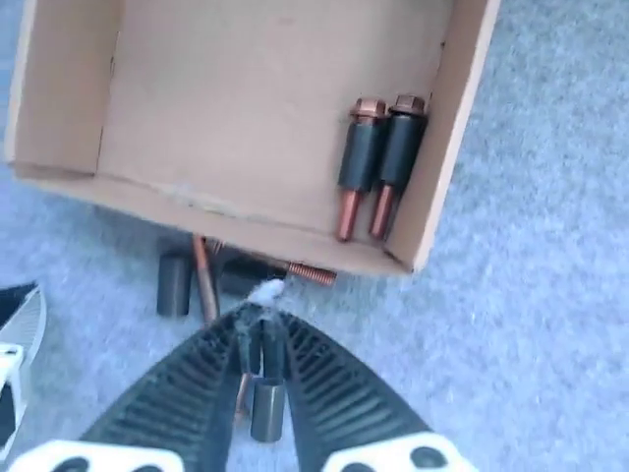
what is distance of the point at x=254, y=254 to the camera 10.1 inches
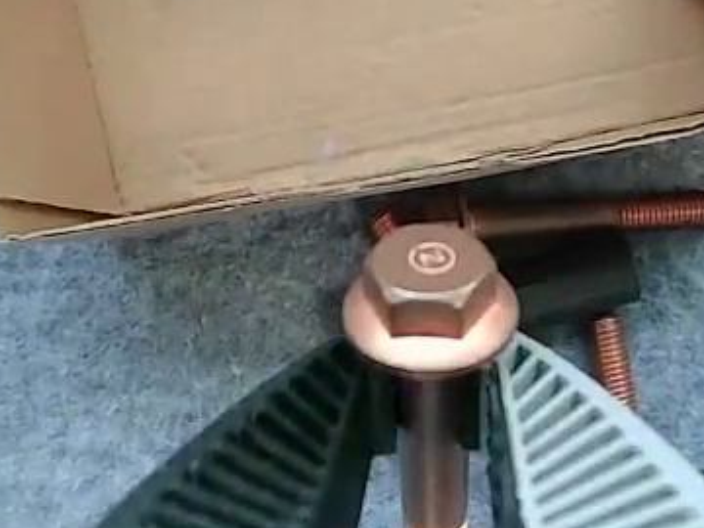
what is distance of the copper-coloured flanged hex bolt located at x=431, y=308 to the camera 4.2 inches
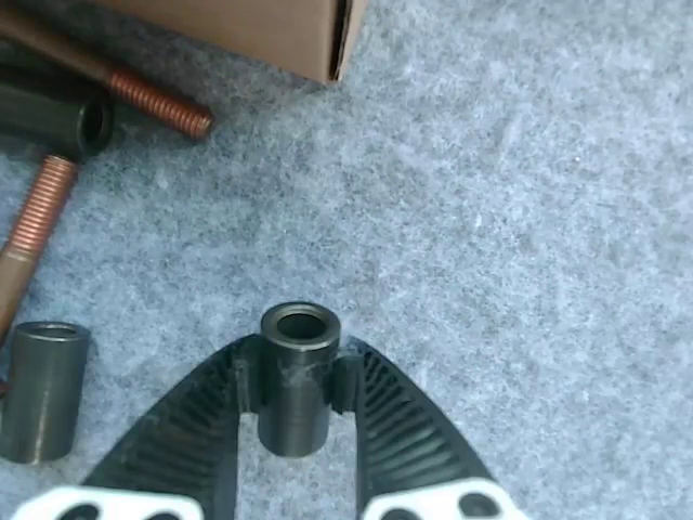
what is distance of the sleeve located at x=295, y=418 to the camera 4.3 inches
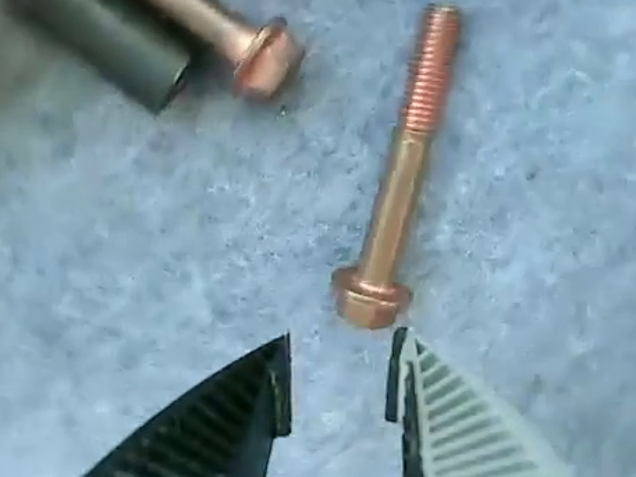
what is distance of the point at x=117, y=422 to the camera 7.0 inches
